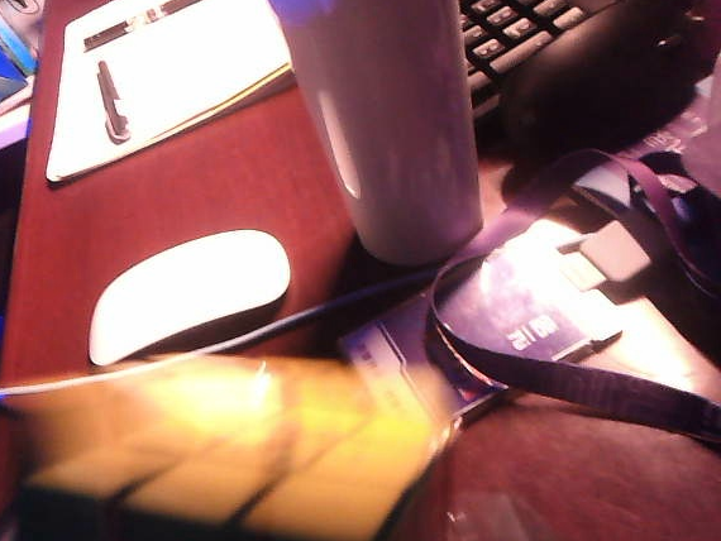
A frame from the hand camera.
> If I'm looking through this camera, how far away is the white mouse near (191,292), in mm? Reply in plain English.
The distance from the camera to the white mouse near (191,292) is 300 millimetres.
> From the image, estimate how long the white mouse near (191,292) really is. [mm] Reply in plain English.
The estimated length of the white mouse near (191,292) is 114 millimetres.
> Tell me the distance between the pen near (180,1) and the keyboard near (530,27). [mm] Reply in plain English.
The keyboard near (530,27) lies at a distance from the pen near (180,1) of about 390 millimetres.
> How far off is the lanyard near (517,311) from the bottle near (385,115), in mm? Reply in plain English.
A straight line from the bottle near (385,115) to the lanyard near (517,311) would be 99 millimetres long.
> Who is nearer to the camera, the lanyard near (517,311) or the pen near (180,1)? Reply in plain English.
Between the lanyard near (517,311) and the pen near (180,1), the lens is nearest to the lanyard.
